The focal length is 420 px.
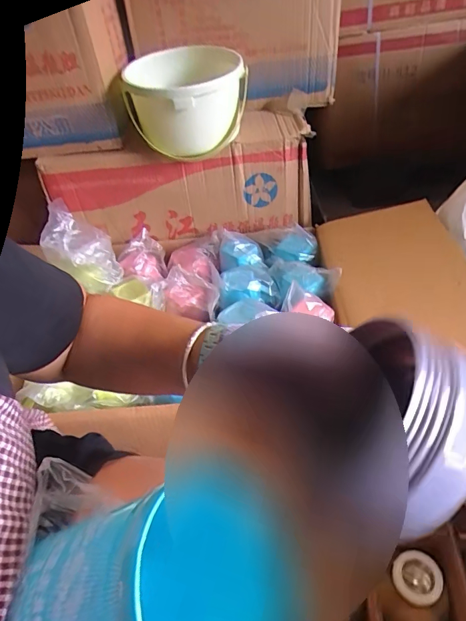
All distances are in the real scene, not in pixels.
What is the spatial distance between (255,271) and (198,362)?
0.526 meters

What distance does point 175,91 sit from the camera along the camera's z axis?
0.710 meters

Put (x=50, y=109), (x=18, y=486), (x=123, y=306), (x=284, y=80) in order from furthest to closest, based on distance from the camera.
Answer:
(x=284, y=80), (x=50, y=109), (x=123, y=306), (x=18, y=486)

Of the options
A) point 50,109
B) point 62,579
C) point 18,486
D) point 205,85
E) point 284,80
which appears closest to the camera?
point 62,579

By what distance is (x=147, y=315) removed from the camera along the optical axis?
0.391 m

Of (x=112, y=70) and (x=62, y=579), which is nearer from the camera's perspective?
(x=62, y=579)

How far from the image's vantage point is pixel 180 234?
0.956m

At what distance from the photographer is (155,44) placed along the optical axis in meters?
0.855

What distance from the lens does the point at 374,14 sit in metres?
1.154

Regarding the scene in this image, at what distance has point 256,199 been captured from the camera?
898 millimetres

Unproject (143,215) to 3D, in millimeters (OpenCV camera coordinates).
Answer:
(-193, -206, 906)

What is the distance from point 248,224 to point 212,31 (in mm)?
386

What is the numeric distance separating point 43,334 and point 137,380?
8.9 centimetres

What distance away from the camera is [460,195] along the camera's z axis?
2.688 ft

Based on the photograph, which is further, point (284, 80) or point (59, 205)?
point (284, 80)

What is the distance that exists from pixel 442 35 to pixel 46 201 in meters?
1.159

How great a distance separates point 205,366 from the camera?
1.083 ft

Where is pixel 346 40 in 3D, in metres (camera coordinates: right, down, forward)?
(0.310, -0.740, 1.148)

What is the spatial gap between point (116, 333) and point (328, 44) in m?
0.876

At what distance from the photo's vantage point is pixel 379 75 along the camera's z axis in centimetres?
136.3

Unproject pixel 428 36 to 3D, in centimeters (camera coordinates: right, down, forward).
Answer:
(56.0, -78.5, 120.0)

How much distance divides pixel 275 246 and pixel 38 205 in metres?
0.495

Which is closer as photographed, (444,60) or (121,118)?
(121,118)
